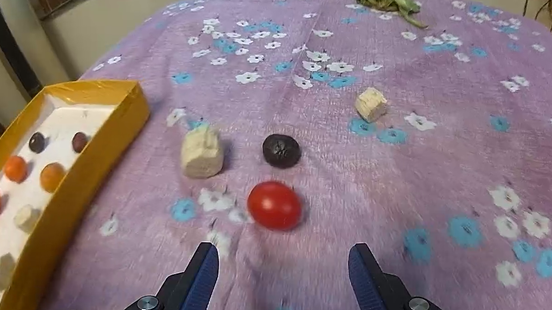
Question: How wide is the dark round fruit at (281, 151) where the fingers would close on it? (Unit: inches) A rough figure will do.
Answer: 1 inch.

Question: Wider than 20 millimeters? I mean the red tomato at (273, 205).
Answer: Yes.

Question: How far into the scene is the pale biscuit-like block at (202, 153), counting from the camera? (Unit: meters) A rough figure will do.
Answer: 0.19 meters.

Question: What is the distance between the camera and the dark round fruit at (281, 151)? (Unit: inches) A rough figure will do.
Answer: 8 inches.

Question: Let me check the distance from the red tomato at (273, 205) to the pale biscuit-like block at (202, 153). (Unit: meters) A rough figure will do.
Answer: 0.07 meters.

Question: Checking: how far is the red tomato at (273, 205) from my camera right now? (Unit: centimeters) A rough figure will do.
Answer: 16 centimeters.

